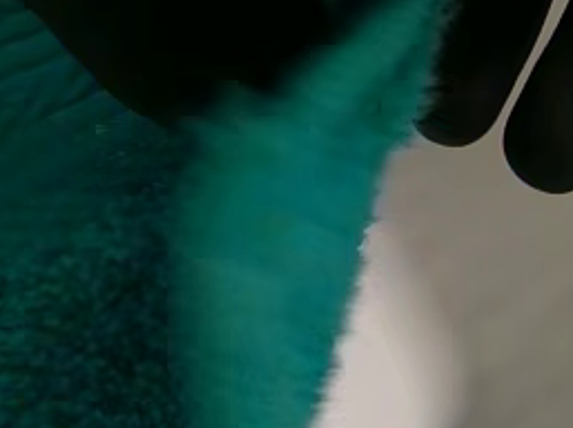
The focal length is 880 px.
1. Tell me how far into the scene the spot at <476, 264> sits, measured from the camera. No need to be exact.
64 centimetres
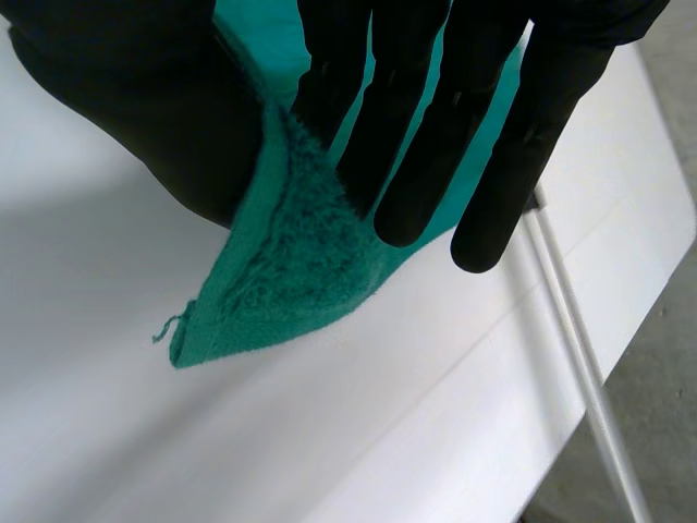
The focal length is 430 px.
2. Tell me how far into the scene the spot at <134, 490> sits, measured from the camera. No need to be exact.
19 centimetres
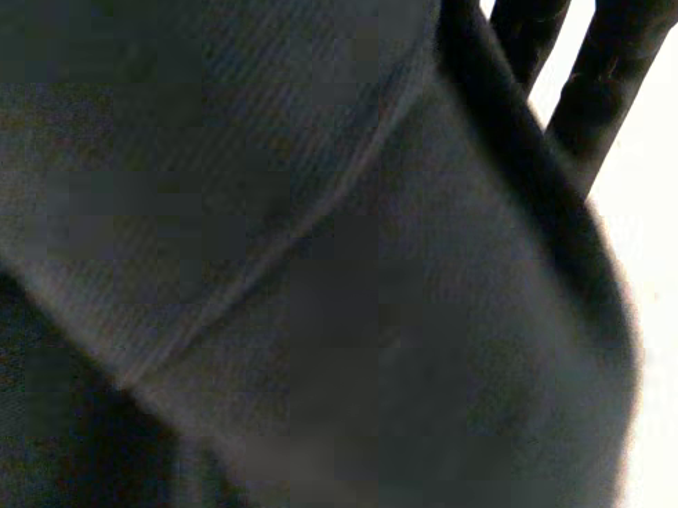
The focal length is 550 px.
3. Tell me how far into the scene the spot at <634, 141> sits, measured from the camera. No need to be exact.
54 centimetres
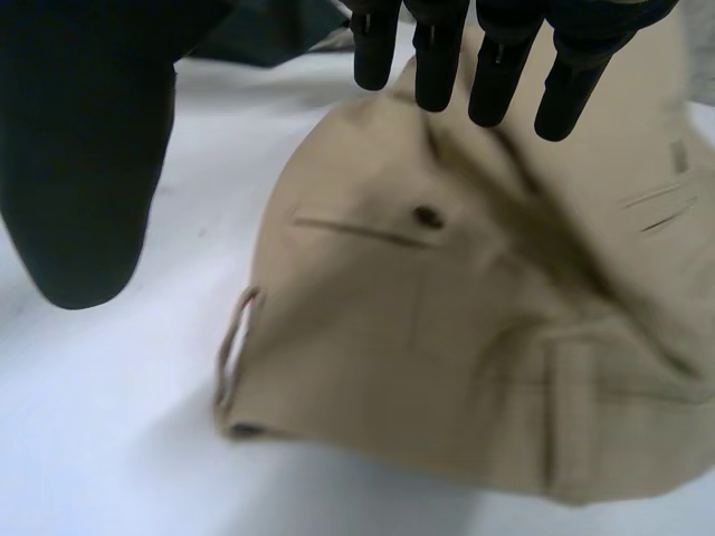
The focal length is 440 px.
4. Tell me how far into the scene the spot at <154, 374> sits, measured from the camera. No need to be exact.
24 centimetres
